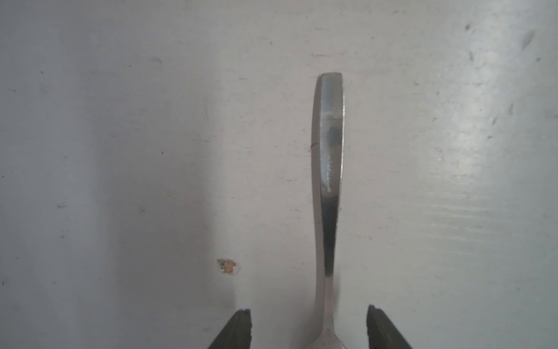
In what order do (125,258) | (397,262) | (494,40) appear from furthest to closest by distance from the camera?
(125,258) → (397,262) → (494,40)

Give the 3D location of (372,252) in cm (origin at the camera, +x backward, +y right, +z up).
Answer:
(-11.0, 4.7, -3.7)

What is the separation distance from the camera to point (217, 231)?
0.410 ft

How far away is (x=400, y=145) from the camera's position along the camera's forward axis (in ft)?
0.319

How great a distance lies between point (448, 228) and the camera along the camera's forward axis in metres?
0.100

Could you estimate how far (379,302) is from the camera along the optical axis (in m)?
0.116

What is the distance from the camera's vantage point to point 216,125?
112mm

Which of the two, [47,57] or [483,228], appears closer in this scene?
[483,228]

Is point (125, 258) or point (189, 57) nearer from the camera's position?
point (189, 57)

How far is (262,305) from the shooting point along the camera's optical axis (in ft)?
0.427

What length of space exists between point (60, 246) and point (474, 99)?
230mm

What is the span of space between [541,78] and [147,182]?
18.0 cm

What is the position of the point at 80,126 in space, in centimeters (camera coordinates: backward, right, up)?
(-12.7, -10.0, 2.2)

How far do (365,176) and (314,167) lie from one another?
24mm

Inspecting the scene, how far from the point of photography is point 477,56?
85 mm

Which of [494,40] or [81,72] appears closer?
[494,40]

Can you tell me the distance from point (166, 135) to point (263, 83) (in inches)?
2.15

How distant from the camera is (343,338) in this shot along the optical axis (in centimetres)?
12.5

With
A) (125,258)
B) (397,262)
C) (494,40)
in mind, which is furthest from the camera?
(125,258)

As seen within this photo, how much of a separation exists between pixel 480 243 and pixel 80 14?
0.206 meters

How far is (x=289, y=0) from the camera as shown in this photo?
0.094 m

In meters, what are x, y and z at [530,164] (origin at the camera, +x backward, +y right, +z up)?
(-0.088, 0.106, 0.004)

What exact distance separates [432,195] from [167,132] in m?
0.128
